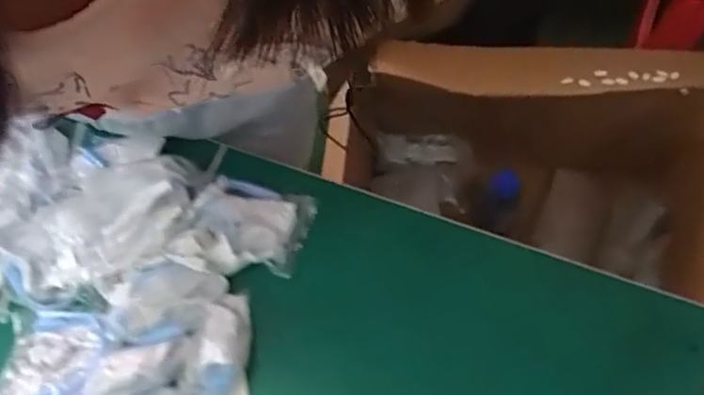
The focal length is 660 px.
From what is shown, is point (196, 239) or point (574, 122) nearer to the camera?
point (196, 239)

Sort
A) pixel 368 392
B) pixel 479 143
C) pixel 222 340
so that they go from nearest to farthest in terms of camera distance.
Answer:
pixel 222 340 → pixel 368 392 → pixel 479 143

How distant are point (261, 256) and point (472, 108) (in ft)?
2.768

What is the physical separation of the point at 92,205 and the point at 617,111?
104.2cm

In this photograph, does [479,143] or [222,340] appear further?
[479,143]

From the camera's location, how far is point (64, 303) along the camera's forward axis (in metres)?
0.514

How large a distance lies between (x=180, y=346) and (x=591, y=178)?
996 millimetres

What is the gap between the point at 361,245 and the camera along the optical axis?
554 millimetres

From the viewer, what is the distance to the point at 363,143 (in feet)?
4.048

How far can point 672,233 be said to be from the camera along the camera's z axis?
115.2cm

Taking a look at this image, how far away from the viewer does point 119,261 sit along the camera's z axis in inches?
20.10

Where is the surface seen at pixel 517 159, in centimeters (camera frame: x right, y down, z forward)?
(31.2, -7.2, 125.0)

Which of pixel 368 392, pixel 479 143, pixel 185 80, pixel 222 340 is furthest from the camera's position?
pixel 479 143

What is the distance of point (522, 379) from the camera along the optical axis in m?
0.496

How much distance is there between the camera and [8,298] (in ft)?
1.720

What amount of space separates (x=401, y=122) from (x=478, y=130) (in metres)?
0.147

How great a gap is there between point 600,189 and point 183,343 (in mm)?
984

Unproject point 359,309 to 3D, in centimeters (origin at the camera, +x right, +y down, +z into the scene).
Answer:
(0.6, 9.2, 54.1)

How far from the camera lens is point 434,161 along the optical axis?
1.240m

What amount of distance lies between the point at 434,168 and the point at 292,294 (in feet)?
2.397

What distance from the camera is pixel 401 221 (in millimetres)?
557

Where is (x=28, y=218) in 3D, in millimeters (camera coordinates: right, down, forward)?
(-261, 17, 535)

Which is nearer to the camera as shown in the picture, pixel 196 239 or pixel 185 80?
pixel 185 80
